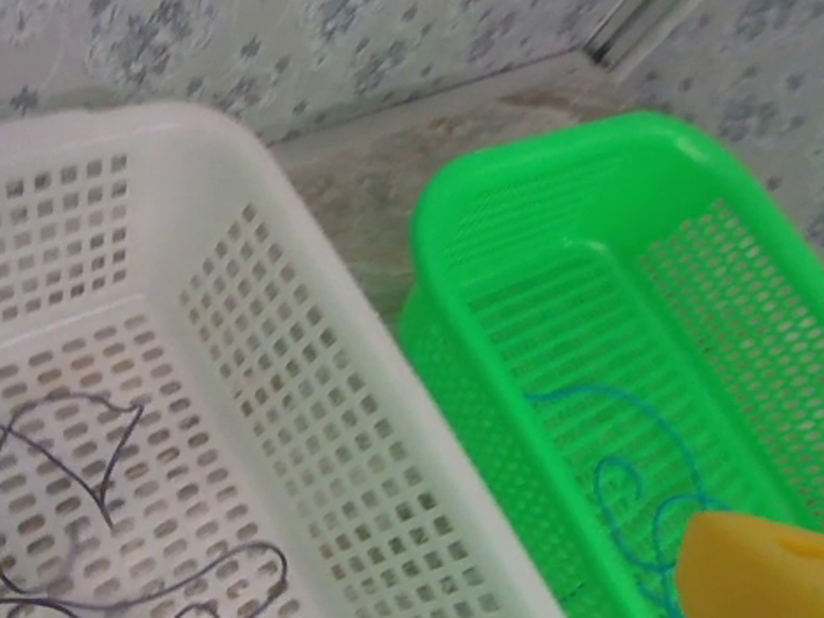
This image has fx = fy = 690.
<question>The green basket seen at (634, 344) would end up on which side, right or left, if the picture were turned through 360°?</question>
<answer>right</answer>
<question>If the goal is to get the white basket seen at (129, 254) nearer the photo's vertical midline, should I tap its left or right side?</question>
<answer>left</answer>
